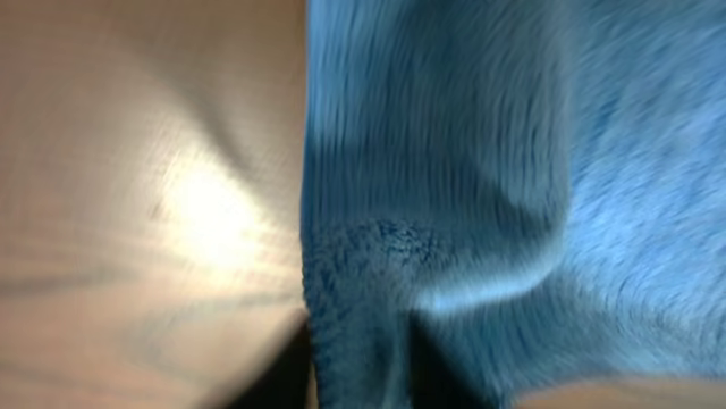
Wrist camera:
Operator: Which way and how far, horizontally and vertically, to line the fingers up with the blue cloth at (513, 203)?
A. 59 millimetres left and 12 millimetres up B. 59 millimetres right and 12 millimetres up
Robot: B
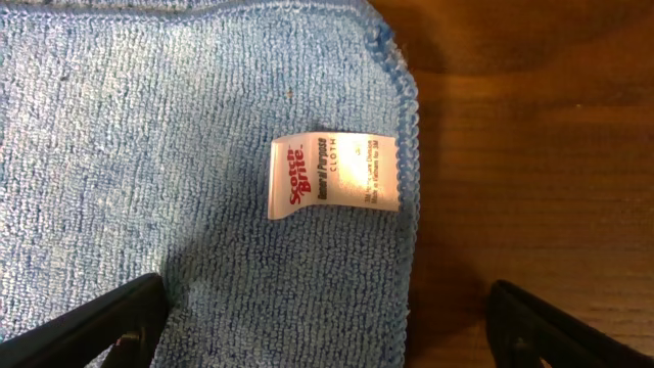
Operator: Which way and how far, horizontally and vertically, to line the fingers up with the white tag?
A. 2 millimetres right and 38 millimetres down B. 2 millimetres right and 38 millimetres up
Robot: B
